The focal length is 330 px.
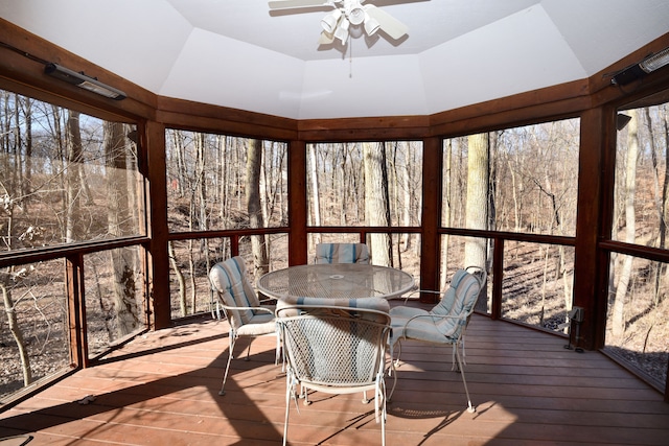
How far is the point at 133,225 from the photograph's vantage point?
3.56 m

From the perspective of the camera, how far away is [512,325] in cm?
390

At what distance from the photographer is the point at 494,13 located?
3.02 metres

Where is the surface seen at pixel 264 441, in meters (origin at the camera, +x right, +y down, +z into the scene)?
(-0.42, 1.32, 1.97)

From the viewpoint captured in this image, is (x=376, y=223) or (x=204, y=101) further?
(x=376, y=223)

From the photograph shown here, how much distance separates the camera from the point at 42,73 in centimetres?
234

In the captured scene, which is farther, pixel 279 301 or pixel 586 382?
pixel 586 382

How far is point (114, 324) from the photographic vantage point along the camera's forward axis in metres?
3.34

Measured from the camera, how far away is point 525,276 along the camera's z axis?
411cm

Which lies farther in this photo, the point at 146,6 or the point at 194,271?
the point at 194,271

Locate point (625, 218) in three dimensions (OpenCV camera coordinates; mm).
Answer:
(2578, -37, 2891)

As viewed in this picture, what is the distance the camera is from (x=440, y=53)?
3.76m

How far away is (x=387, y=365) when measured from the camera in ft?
9.43

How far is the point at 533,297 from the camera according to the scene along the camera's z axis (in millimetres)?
4152

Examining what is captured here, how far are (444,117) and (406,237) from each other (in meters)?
1.78

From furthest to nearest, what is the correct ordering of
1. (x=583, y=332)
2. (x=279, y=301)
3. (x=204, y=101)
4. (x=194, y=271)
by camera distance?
(x=194, y=271) → (x=204, y=101) → (x=583, y=332) → (x=279, y=301)

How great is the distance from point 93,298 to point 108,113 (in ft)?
5.88

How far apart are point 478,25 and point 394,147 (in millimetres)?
1956

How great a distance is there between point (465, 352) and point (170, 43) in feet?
13.8

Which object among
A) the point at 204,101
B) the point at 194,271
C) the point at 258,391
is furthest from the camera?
the point at 194,271

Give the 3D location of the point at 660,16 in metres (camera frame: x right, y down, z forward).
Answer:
(2.23, -1.42, 2.24)

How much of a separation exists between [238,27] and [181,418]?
3.45 metres

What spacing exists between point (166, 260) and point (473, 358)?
3.40 metres
